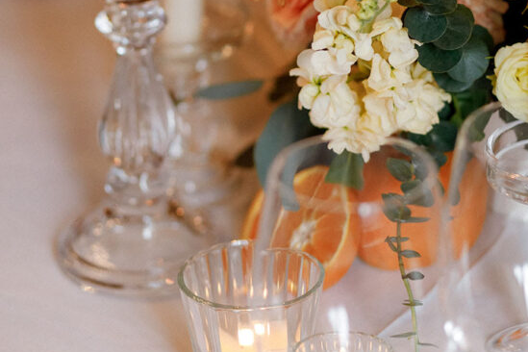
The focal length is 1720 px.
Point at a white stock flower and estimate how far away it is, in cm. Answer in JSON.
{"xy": [360, 84], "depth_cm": 102.5}
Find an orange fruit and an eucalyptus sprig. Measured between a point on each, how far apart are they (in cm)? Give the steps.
Orange fruit: pixel (422, 229), depth: about 88.3 cm
Eucalyptus sprig: pixel (410, 253), depth: about 89.5 cm
Offset in the image plane: about 1.6 cm
Depth offset = 89.5 - 88.3 = 1.2 cm
Total distance = sqrt(offset in the image plane^2 + depth offset^2) = sqrt(1.6^2 + 1.2^2) = 2.0 cm
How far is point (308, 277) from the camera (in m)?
0.953
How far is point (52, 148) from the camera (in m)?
1.262
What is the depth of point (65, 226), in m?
1.164
